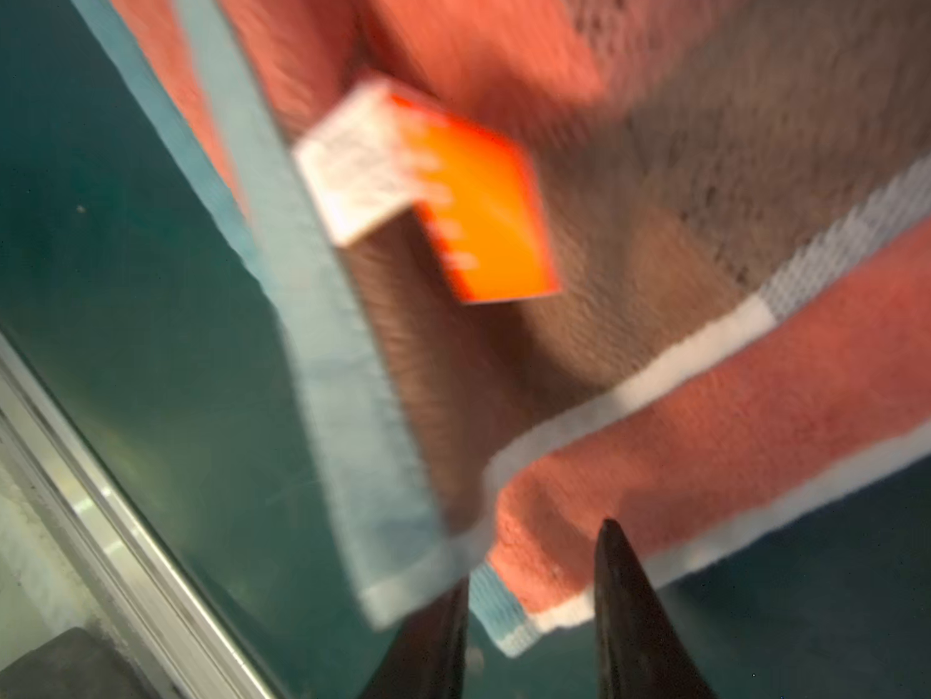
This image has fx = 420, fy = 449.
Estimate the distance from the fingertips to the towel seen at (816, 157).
Estimated at 3.8 inches.
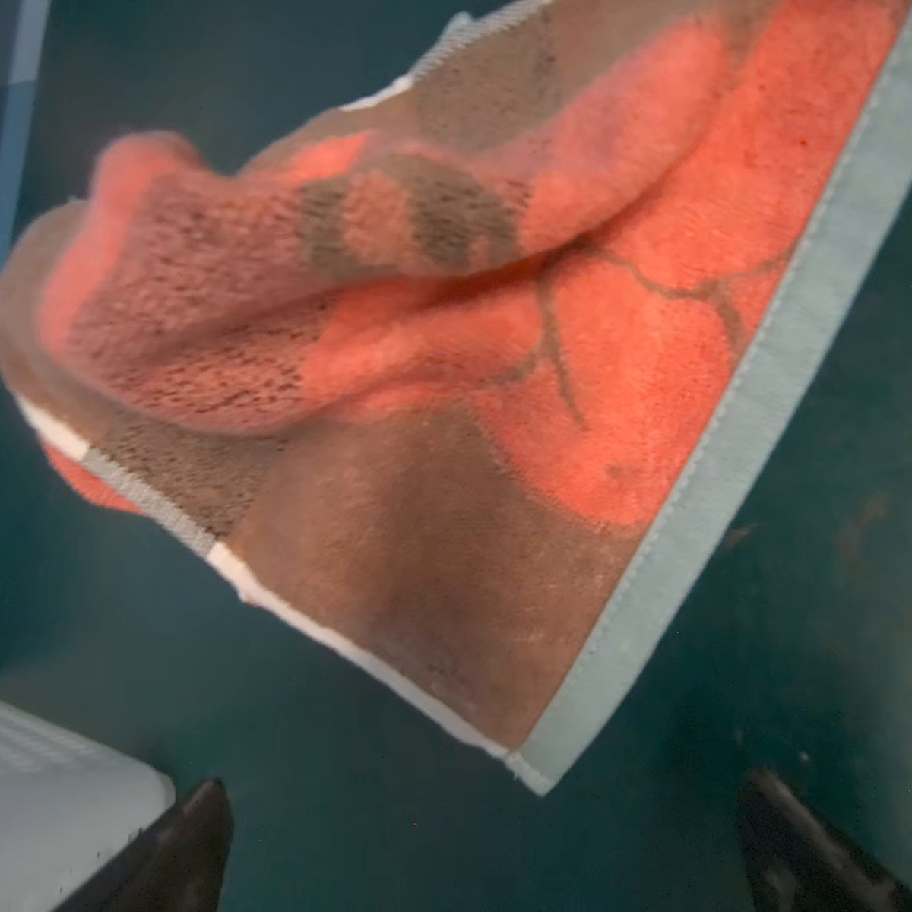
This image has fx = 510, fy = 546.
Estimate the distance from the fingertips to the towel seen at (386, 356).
Estimated at 3.5 inches.
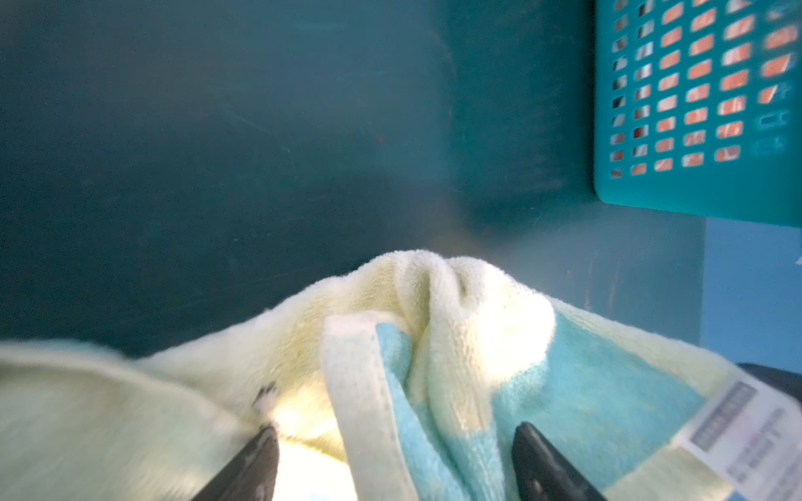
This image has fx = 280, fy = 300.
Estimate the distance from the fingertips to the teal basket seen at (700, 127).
Estimated at 8.0 inches.
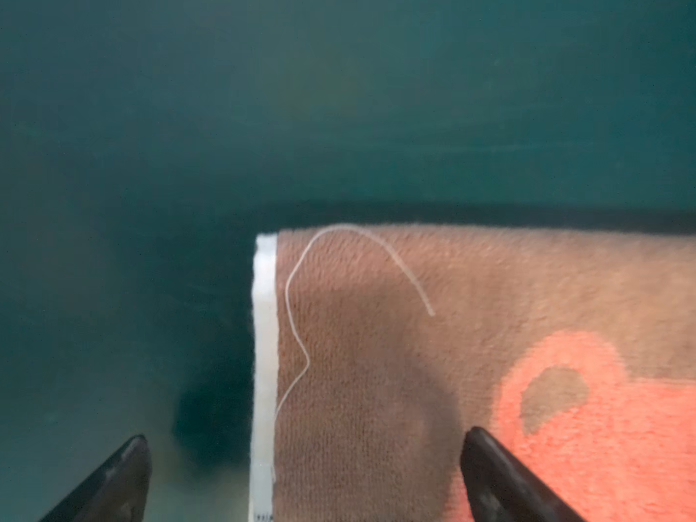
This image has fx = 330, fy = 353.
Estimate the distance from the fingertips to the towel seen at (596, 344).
Estimated at 3.7 inches.
